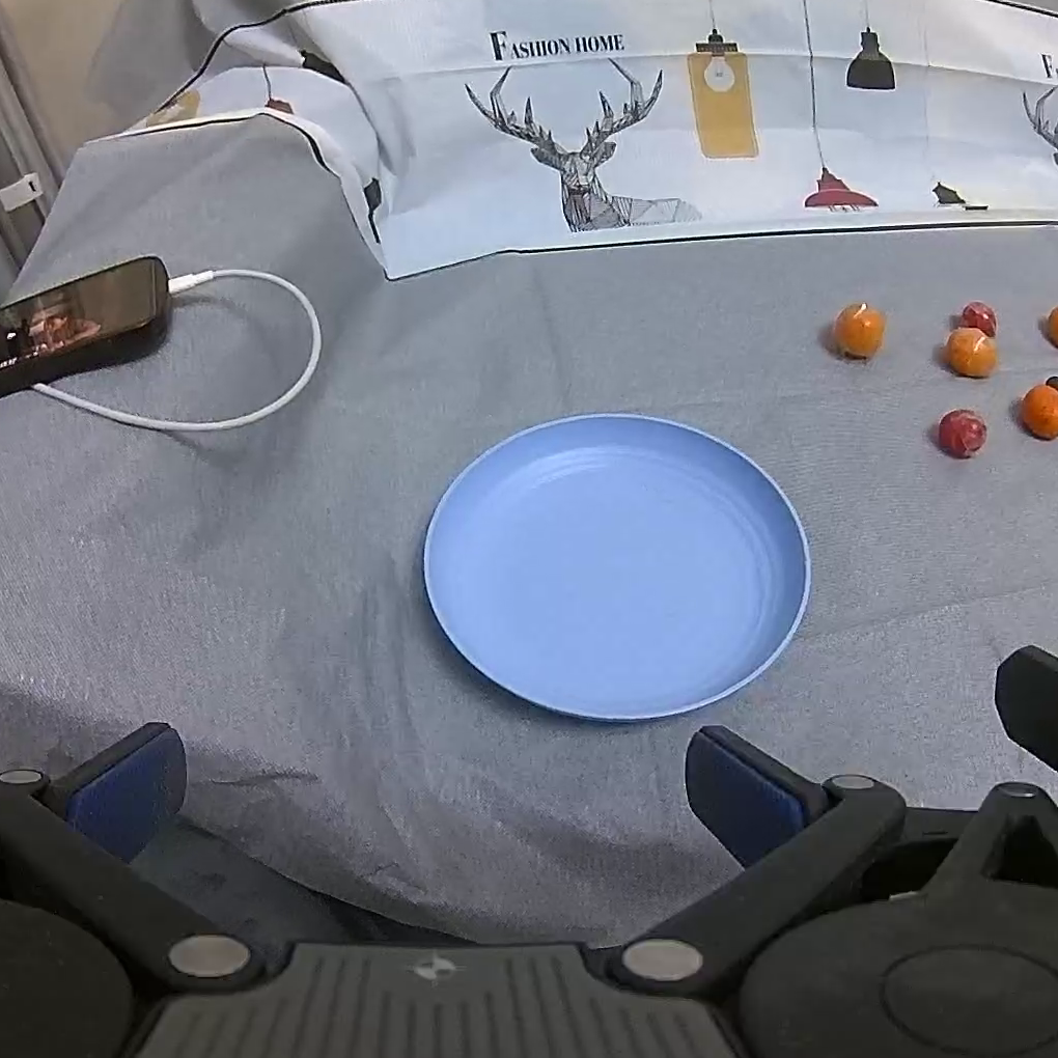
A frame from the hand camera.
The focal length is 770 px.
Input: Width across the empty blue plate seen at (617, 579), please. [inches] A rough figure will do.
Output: 8 inches.
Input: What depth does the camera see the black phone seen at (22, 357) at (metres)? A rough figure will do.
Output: 0.32 metres.
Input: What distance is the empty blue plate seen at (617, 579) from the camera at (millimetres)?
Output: 399 millimetres.
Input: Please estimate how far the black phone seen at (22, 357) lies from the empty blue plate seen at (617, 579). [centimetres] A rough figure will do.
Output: 32 centimetres.
